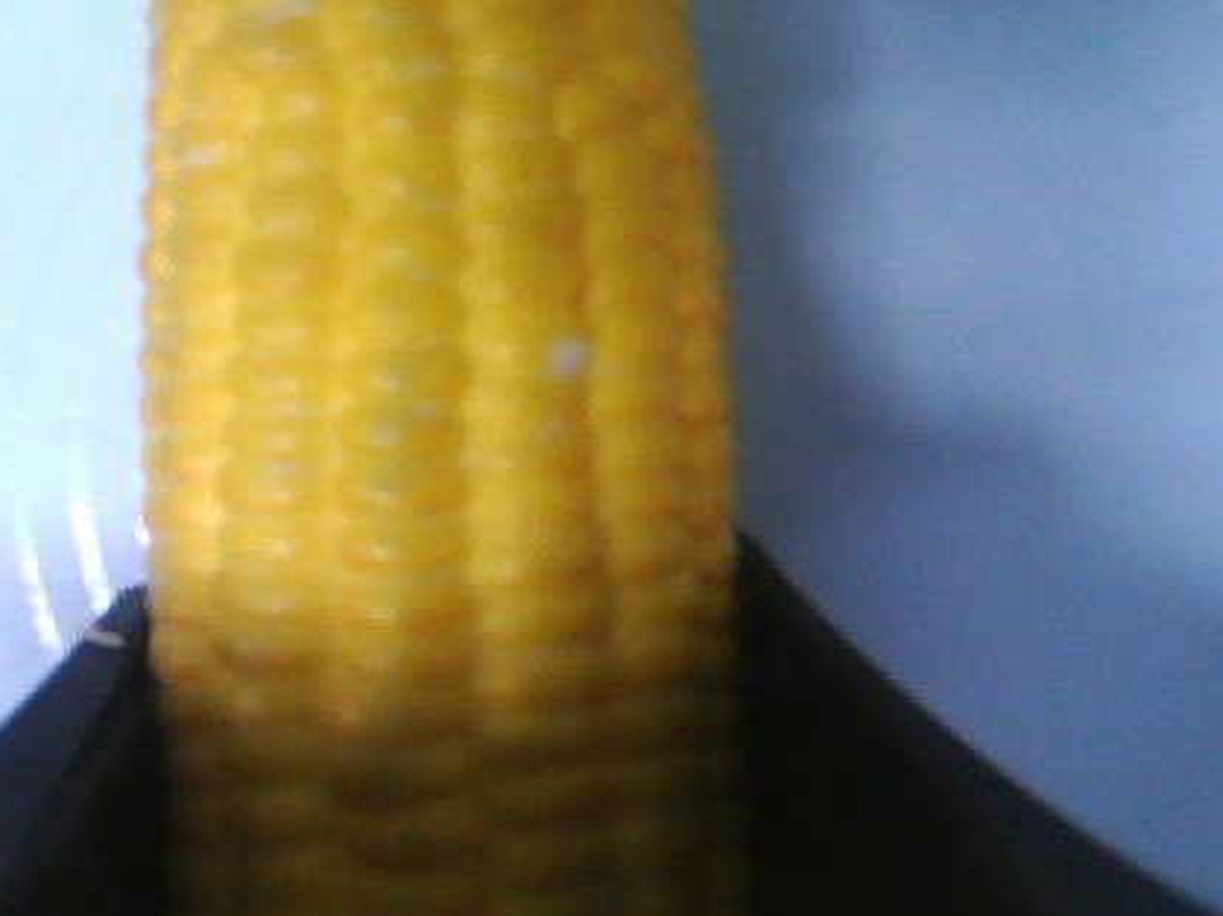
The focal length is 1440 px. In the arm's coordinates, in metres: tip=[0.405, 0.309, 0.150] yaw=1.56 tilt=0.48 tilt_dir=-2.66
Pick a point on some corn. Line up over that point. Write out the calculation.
Corn: pixel (440, 393)
Going straight down, the gripper lands at: (464, 689)
Error right in the picture ≈ 0.005 m
Error up in the picture ≈ 0.024 m
Picture right, in the arm's axes = (cos(yaw), sin(yaw)) = (cos(1.56), sin(1.56)) = (0.011, 1.000)
Picture up, in the arm's axes = (-sin(yaw), cos(yaw)) = (-1.000, 0.011)
Move = error right · picture right + error up · picture up = 0.005 · (0.011, 1.000) + 0.024 · (-1.000, 0.011) = (-0.024, 0.005) m
Goal = tip + move = (0.405, 0.309) + (-0.024, 0.005) = (0.381, 0.314) m
Distance to move = √((-0.024)² + 0.005²) = 0.025 m
Already lined up (within 0.02 m)? 0.025 ≥ 0.02, so no
